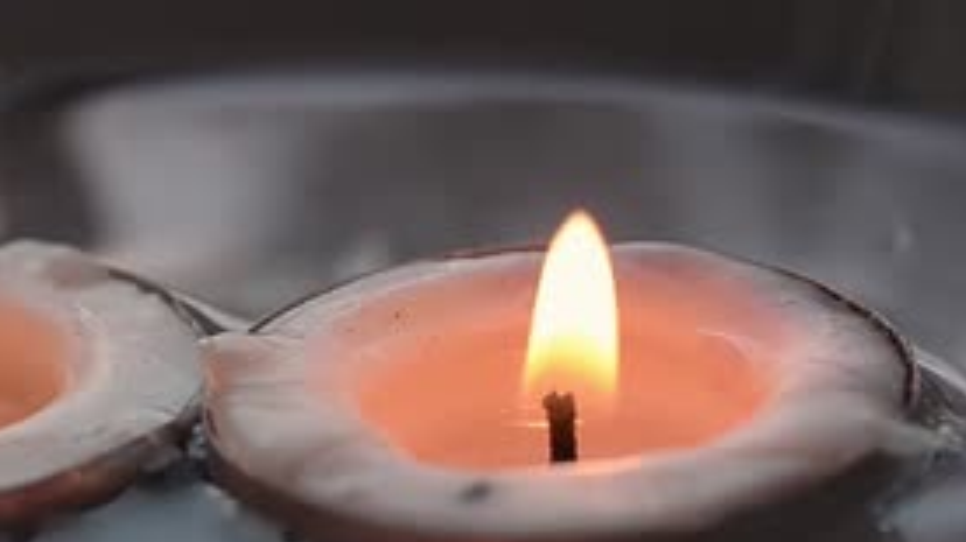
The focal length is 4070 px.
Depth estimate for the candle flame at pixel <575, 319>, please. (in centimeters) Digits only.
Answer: 22.2
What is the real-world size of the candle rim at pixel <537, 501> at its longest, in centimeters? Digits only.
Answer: 3.8
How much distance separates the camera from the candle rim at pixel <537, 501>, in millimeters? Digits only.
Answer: 211
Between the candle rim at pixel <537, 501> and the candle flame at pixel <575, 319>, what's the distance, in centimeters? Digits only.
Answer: 1.5
